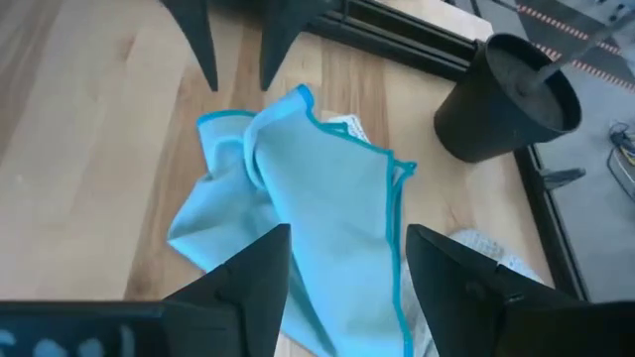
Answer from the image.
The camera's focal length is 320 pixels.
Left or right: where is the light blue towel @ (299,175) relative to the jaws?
left

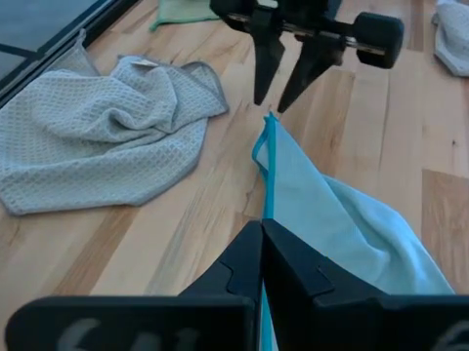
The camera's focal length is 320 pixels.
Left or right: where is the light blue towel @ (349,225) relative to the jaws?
right

